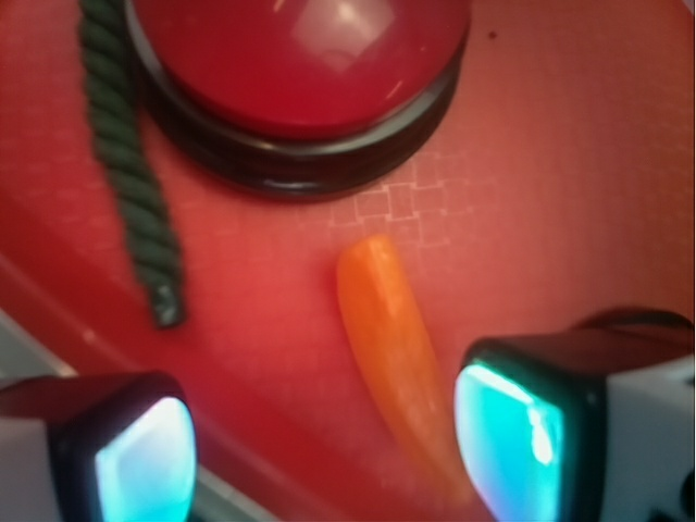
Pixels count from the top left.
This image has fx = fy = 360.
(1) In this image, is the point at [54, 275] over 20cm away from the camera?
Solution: no
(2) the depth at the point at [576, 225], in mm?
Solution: The depth is 110mm.
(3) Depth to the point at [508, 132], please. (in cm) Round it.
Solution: Estimated at 11cm.
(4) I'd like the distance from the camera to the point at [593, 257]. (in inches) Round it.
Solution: The point at [593, 257] sits about 4in away.
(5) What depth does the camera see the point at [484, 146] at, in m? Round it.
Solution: Around 0.11m.
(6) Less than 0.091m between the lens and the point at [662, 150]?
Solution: no
